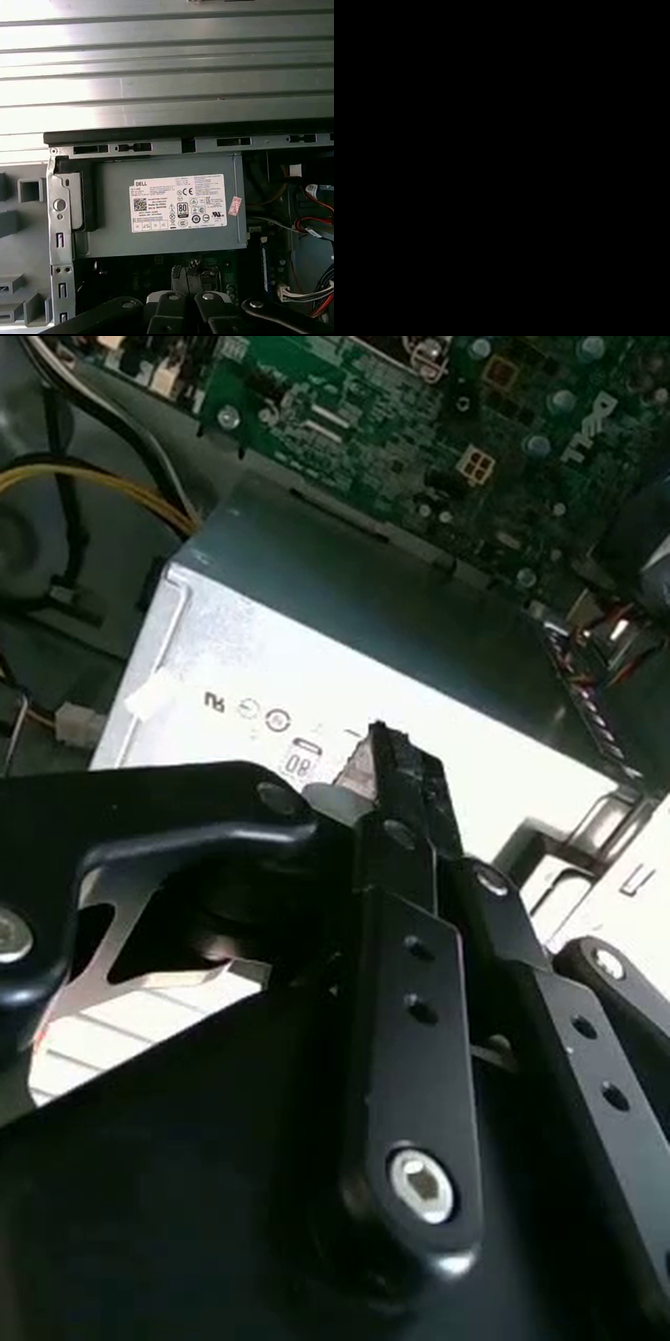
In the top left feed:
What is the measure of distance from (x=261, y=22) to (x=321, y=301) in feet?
1.229

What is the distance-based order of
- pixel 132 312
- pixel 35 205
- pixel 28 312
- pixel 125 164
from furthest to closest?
pixel 35 205
pixel 28 312
pixel 125 164
pixel 132 312

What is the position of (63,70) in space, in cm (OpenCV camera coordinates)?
(-14.4, -13.6, 38.5)

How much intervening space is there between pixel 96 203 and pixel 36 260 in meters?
0.213

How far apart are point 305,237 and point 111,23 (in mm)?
400

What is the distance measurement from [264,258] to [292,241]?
5.6cm

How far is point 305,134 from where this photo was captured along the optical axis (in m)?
0.218

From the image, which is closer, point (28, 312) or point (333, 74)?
point (28, 312)

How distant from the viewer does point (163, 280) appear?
1.162 ft

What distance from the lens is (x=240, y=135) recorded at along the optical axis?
0.217m

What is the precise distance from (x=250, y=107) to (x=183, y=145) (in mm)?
210

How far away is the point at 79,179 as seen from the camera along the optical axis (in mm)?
211

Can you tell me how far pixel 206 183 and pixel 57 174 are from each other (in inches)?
4.59

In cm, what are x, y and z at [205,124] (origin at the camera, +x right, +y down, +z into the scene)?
(2.9, -3.3, 21.3)

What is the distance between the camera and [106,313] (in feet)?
0.313

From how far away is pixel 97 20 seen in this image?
39.0 centimetres

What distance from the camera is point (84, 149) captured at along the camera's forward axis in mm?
215

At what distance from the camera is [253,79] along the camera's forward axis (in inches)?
15.33

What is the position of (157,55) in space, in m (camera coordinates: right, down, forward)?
(-0.013, -0.157, 0.389)

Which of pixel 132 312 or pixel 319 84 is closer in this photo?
pixel 132 312

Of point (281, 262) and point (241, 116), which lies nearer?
point (281, 262)

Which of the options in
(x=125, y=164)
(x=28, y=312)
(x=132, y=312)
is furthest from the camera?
(x=28, y=312)

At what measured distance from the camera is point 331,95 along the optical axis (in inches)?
15.33
